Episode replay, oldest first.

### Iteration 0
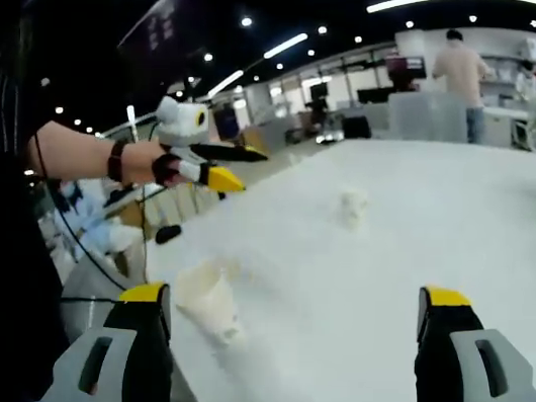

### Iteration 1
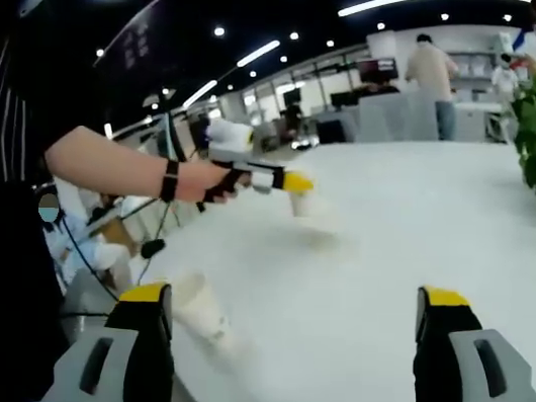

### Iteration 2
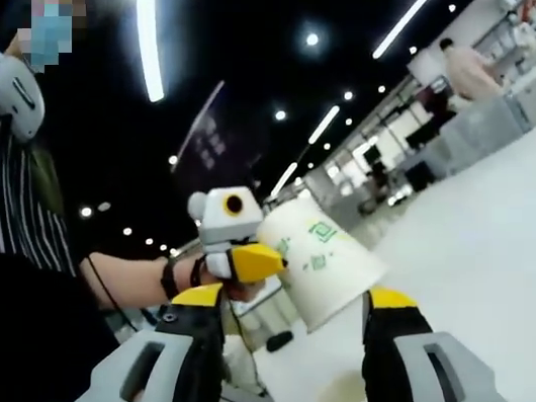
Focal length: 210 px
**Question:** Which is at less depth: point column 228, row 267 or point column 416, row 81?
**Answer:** Point column 228, row 267.

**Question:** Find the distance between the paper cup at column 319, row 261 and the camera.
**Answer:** Approximately 11.6cm.

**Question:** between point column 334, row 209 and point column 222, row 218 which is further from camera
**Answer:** Point column 334, row 209.

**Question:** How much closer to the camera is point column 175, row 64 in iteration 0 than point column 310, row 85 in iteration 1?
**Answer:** 416.5cm.

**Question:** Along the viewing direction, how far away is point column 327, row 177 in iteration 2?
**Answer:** Approximately 531.7cm.

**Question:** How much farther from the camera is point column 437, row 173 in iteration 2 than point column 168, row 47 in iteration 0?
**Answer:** 257.2cm.

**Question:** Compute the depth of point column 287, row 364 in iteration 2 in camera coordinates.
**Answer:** Approximately 42.5cm.

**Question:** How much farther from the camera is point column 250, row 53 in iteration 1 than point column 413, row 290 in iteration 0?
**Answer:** 372.0cm.

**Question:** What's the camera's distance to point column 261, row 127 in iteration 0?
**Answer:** Approximately 500.6cm.

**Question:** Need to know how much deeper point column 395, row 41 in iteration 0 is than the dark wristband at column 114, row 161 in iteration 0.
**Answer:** Approximately 294.9cm.

